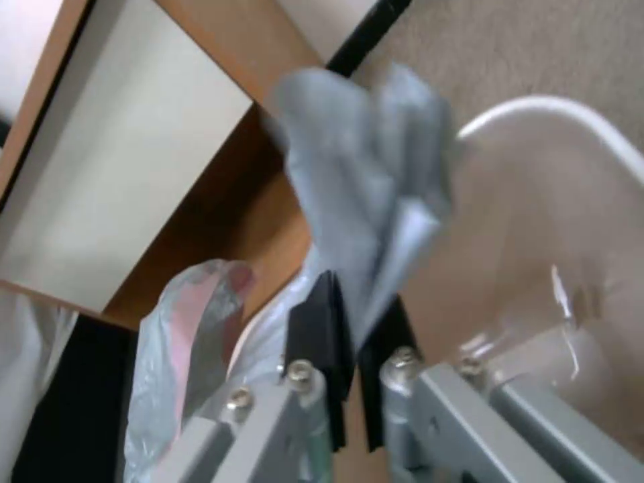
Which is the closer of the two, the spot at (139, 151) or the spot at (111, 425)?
The spot at (139, 151).
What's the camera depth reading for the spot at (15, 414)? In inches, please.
16.4 inches.
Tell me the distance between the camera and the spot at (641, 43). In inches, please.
15.1 inches.
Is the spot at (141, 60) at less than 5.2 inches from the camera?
Nope.
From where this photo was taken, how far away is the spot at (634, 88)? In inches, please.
14.8 inches.
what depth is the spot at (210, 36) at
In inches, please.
12.1 inches.
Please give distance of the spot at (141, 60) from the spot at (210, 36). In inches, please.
2.6 inches.
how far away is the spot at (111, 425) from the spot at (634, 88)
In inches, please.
31.5 inches.
